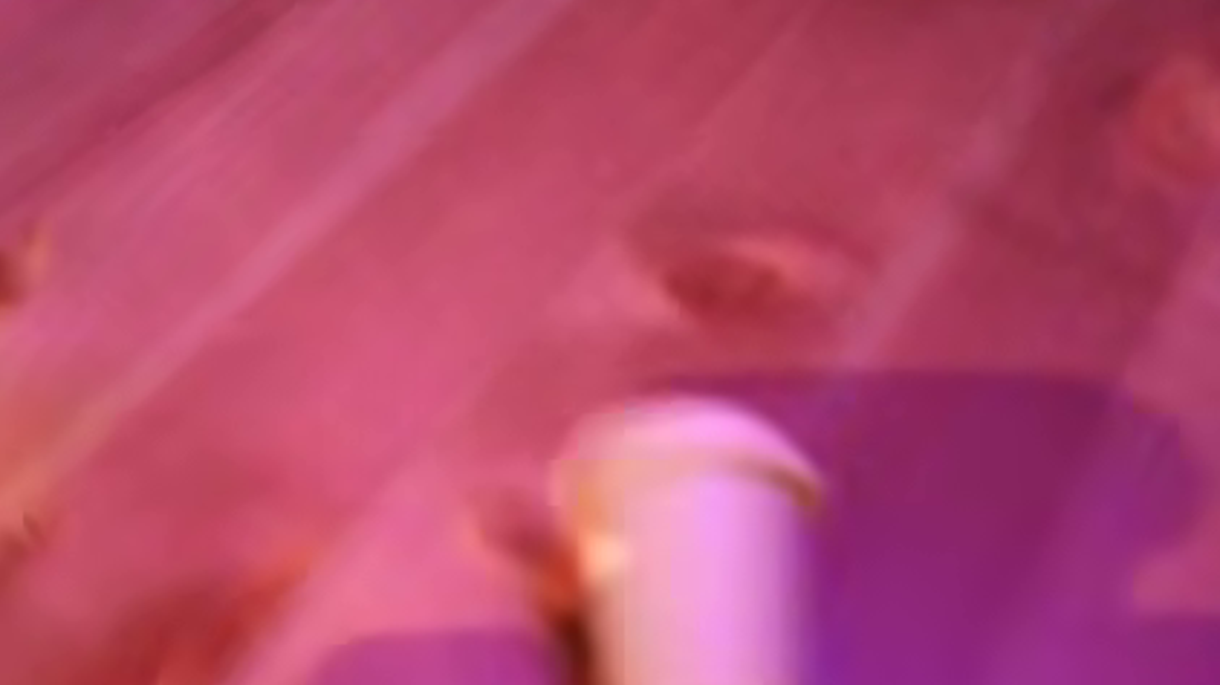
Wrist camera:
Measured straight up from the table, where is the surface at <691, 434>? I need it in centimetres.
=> 3.4
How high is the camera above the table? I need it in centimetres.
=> 17.7
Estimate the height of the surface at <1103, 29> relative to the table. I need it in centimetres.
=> 0.0
